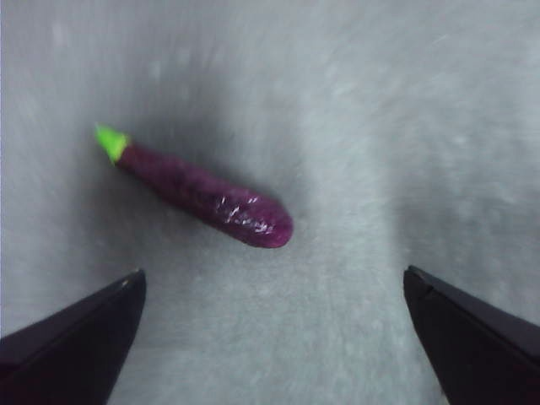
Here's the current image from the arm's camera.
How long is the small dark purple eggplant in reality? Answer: 166 mm
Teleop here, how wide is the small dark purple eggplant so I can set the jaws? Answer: 38 mm
